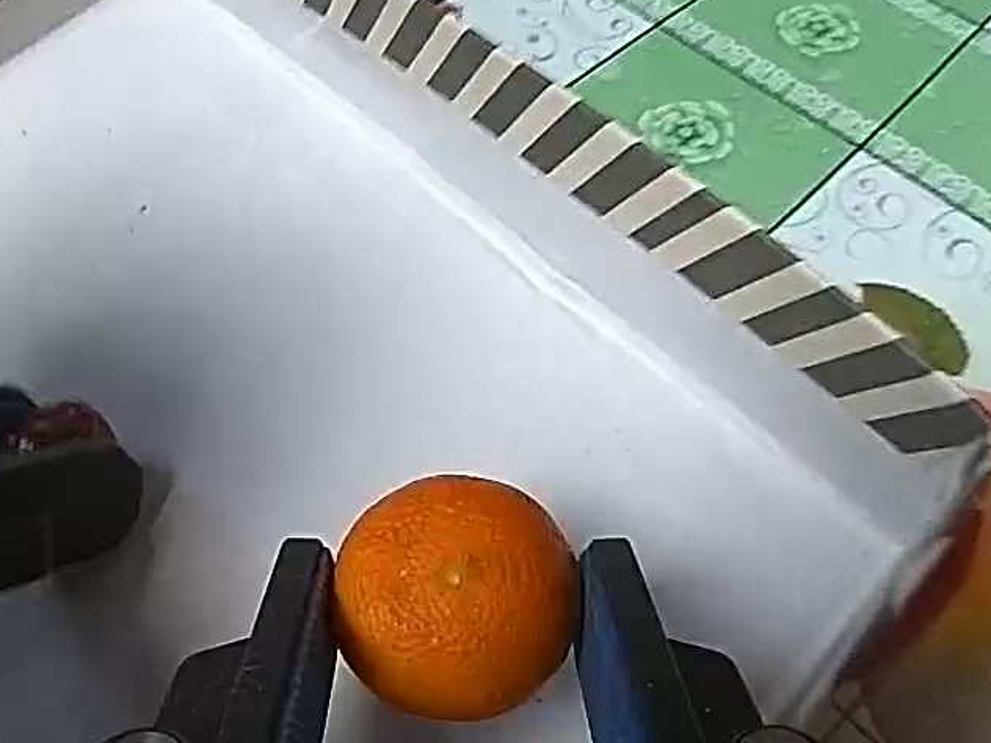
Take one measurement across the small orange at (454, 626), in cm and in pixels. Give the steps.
Actual span ≈ 3.0 cm
Opposite edges: (454, 474), (454, 721)
Span in pixels = 721 - 474 = 247 px
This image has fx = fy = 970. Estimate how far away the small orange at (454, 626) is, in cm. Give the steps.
Depth = focal length * actual span / span in pixels = 970 * 3.0 / 247 = 11.8 cm
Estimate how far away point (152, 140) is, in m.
0.199
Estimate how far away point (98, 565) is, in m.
0.148
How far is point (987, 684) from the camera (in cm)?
12.3
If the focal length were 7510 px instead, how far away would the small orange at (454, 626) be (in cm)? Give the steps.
Depth = focal length * actual span / span in pixels = 7510 * 3.0 / 247 = 91.2 cm
